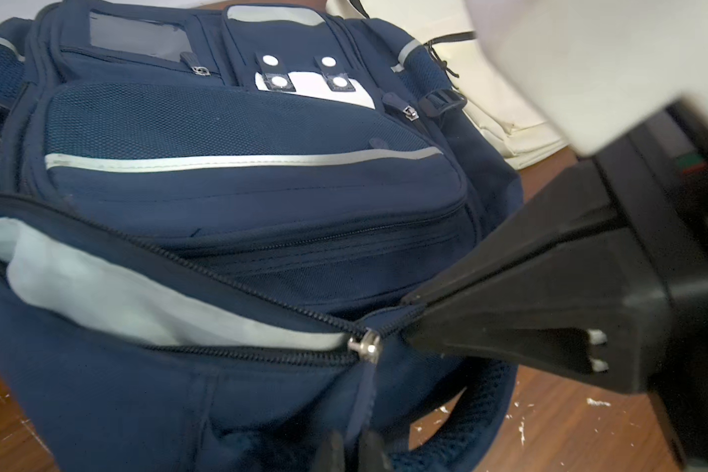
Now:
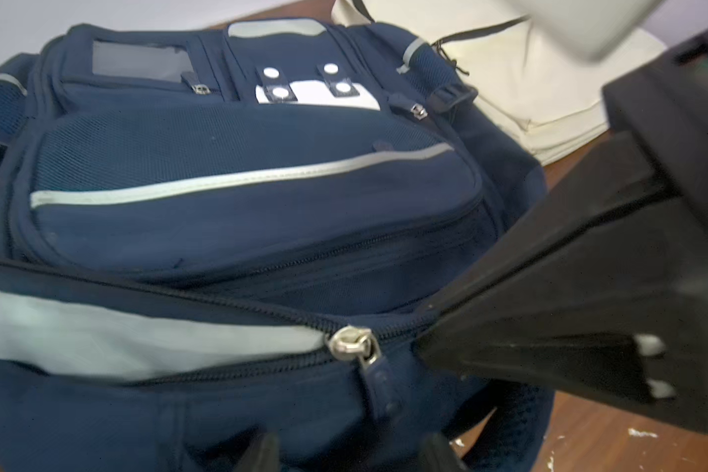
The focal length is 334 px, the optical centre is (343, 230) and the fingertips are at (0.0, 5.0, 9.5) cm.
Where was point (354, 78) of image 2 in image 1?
[350, 74]
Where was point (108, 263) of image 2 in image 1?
[127, 226]
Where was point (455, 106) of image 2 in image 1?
[445, 112]
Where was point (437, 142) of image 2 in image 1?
[428, 145]
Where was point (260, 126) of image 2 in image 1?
[262, 113]
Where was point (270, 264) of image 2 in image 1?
[276, 241]
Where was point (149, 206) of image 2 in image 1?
[161, 178]
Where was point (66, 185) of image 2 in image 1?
[78, 150]
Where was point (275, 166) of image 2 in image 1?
[278, 152]
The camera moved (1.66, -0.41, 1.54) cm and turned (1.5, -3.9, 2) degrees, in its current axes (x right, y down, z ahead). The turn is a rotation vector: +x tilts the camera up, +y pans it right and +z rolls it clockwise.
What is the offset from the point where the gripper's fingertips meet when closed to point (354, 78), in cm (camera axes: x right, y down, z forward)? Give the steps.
In image 1: (350, 74)
Lens distortion: small, but non-square pixels can throw off triangulation
Depth: about 27.8 cm
Right of the camera: about 0.9 cm
Down from the camera: about -11.8 cm
From the fingertips = (right, down, depth) - fingertips = (0.9, -11.8, 27.8) - (0.0, 5.0, 9.5) = (0.9, -16.8, 18.3) cm
Between the fingers? no
